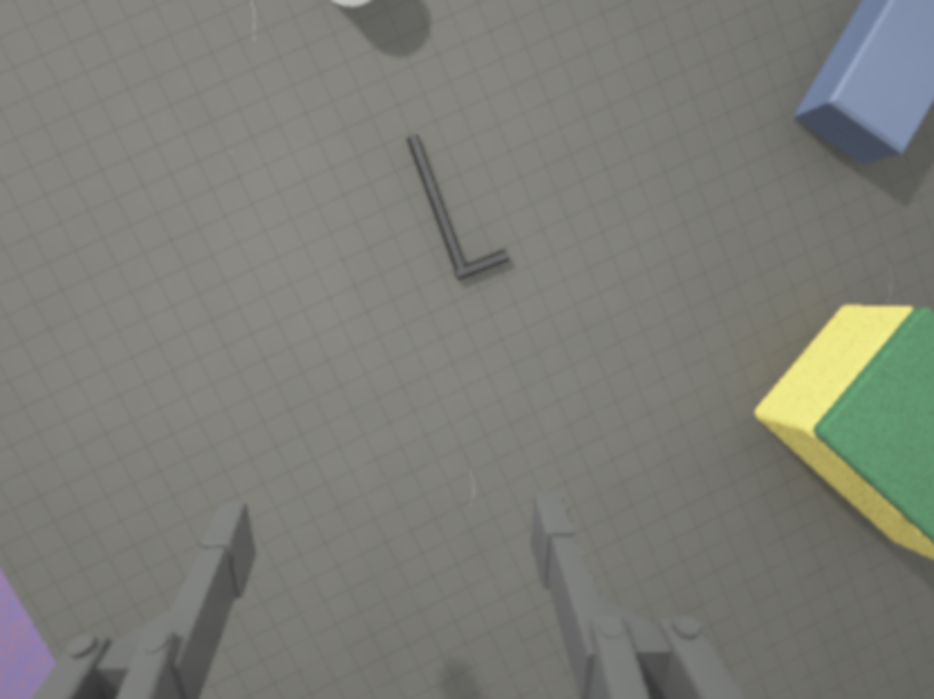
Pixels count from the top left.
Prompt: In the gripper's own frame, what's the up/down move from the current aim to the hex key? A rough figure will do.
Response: In the gripper's frame, the hex key sits relative to its pointing line, up or down, at 6 centimeters up.

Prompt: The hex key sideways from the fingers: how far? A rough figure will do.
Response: The lateral offset of the hex key from the gripper fingertips is 2 centimeters to the right.

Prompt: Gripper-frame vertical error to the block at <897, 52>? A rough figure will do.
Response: In the tool frame, the block at <897, 52>'s up/down displacement from the approach line is 12 centimeters up.

